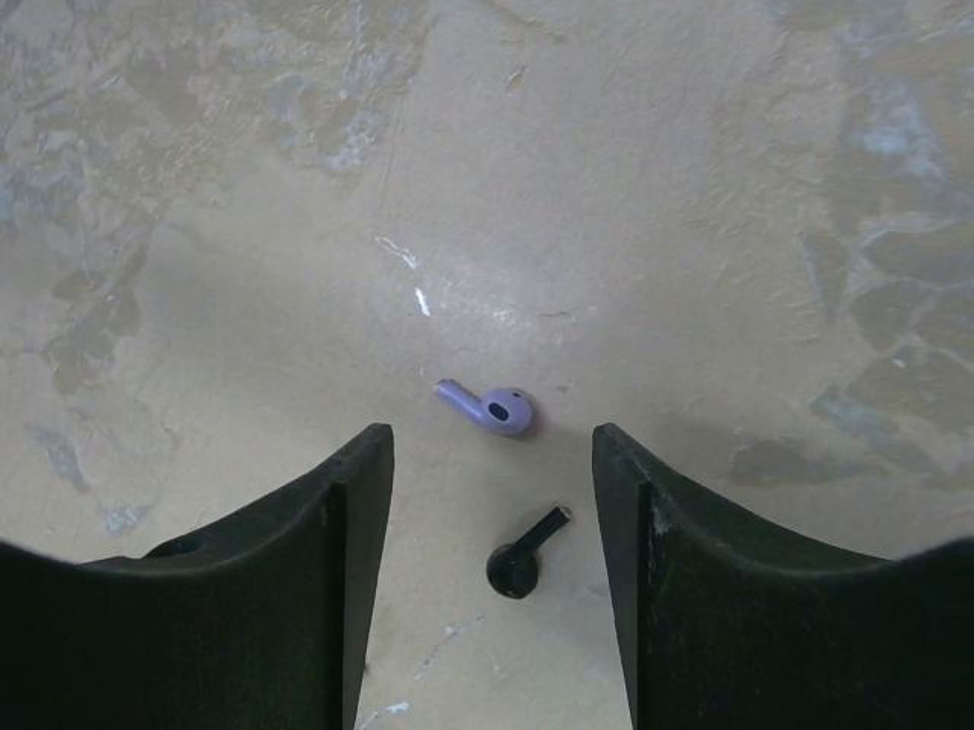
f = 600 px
The Euclidean distance from the gripper fingertips to the pale lavender earbud is 3.1 cm.
